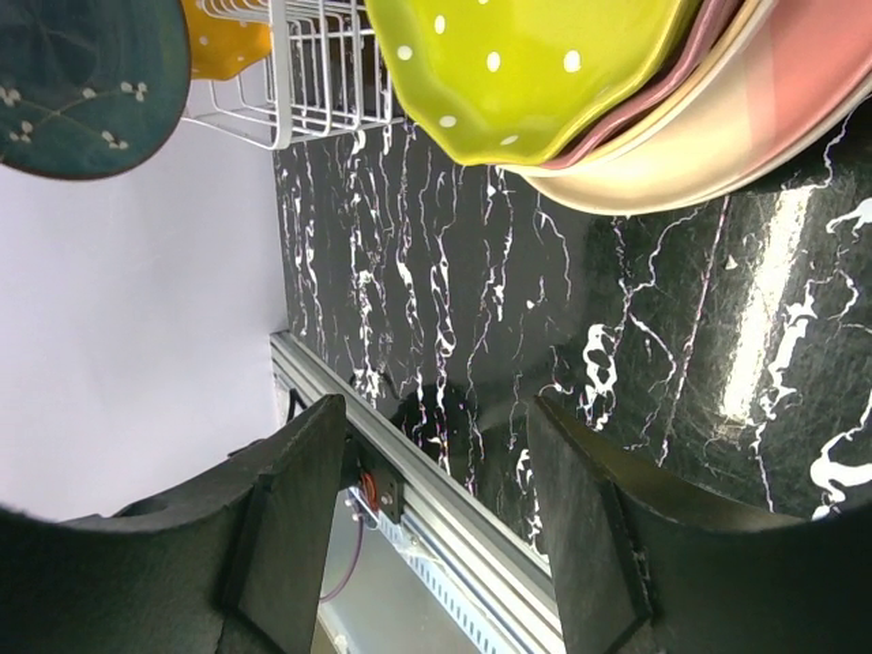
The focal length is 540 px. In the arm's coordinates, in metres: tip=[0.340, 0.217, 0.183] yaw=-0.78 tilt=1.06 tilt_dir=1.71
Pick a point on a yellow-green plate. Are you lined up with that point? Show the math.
Yellow-green plate: at (532, 56)
Going straight down, the gripper lands at: (744, 307)
Gap right in the picture ≈ -0.049 m
Gap up in the picture ≈ 0.102 m
Picture right, in the arm's axes = (cos(yaw), sin(yaw)) = (cos(-0.78), sin(-0.78)) = (0.711, -0.703)
Picture up, in the arm's axes = (-sin(yaw), cos(yaw)) = (0.703, 0.711)
Move = gap right · picture right + gap up · picture up = -0.049 · (0.711, -0.703) + 0.102 · (0.703, 0.711) = (0.037, 0.107) m
Goal = tip + move = (0.340, 0.217) + (0.037, 0.107) = (0.377, 0.324) m
Length of the move = √(0.037² + 0.107²) = 0.113 m
Lined up (within 0.02 m)? 0.113 ≥ 0.02, so no
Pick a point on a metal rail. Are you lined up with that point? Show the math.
Metal rail: at (450, 533)
Going straight down, the gripper lands at: (744, 307)
Gap right in the picture ≈ -0.240 m
Gap up in the picture ≈ -0.279 m
Picture right, in the arm's axes = (cos(yaw), sin(yaw)) = (cos(-0.78), sin(-0.78)) = (0.711, -0.703)
Picture up, in the arm's axes = (-sin(yaw), cos(yaw)) = (0.703, 0.711)
Move = gap right · picture right + gap up · picture up = -0.240 · (0.711, -0.703) + (-0.279) · (0.703, 0.711) = (-0.367, -0.030) m
Goal = tip + move = (0.340, 0.217) + (-0.367, -0.030) = (-0.027, 0.187) m
Length of the move = √((-0.367)² + (-0.030)²) = 0.368 m
Lined up (within 0.02 m)? 0.368 ≥ 0.02, so no
